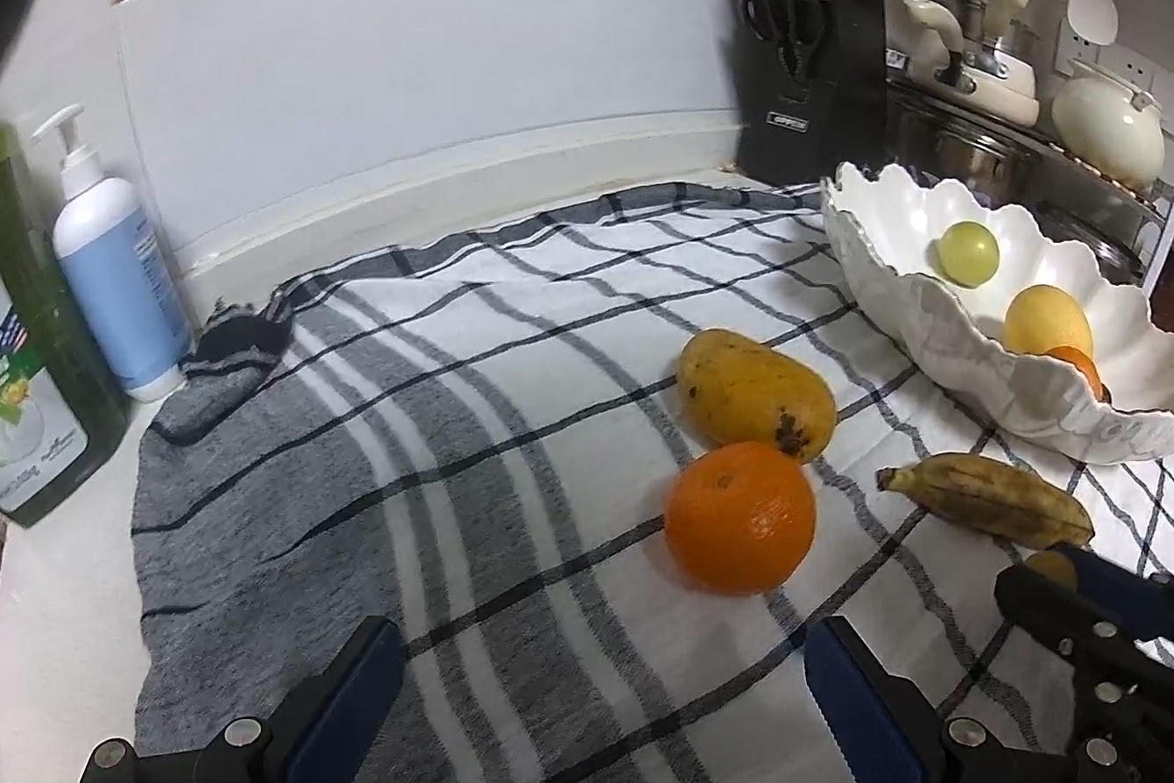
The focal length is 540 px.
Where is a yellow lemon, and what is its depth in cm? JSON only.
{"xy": [1046, 318], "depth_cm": 21.4}
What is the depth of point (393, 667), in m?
0.104
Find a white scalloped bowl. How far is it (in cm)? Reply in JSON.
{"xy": [885, 223], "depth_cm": 31.6}
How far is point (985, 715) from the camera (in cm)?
13.2
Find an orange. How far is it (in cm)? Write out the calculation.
Pixel: (739, 512)
Opposite edges: (739, 443), (739, 594)
Size in pixels = 594 - 443 = 151 px
True size: about 4.5 cm
Distance = focal length * true size / size in pixels = 540 * 4.5 / 151 = 16.1 cm
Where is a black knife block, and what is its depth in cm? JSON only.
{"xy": [827, 120], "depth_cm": 37.6}
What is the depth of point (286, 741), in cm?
6.5
